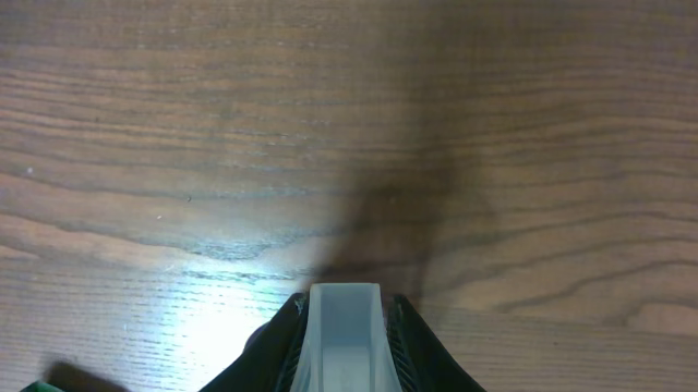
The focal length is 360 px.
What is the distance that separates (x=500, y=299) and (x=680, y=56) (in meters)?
0.169

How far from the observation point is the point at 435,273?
0.212m

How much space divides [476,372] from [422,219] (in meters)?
0.103

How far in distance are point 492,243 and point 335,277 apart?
96 millimetres

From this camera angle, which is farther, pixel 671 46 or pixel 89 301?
pixel 89 301

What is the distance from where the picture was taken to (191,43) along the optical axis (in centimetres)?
20.3

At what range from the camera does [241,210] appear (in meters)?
0.213

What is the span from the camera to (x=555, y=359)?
0.215 meters

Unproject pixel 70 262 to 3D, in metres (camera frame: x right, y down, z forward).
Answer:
(-0.173, 0.043, 0.220)

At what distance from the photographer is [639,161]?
20.1 centimetres

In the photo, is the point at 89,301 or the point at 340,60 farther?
the point at 89,301

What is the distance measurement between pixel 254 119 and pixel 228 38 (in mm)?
48

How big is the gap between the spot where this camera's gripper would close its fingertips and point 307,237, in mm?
121

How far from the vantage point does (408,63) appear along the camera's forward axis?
0.201m

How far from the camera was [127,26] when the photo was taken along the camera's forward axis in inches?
8.02

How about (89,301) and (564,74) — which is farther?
(89,301)

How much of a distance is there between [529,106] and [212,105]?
0.183 m

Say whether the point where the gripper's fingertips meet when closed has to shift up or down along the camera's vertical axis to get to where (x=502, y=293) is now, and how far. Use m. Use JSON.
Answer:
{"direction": "down", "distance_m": 0.025}

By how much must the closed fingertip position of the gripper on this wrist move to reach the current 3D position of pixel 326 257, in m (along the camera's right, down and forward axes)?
(-0.011, 0.003, 0.119)

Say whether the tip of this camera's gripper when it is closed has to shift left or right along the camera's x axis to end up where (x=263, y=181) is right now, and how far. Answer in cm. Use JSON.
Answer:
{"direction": "left", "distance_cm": 4.9}

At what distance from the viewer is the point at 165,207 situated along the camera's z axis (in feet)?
0.704

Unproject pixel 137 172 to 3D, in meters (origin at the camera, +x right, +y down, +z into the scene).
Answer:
(-0.126, -0.013, 0.213)

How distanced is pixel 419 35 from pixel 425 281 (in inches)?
5.64

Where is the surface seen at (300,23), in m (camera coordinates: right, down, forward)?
(-0.026, -0.097, 0.200)

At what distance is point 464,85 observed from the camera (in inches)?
7.90
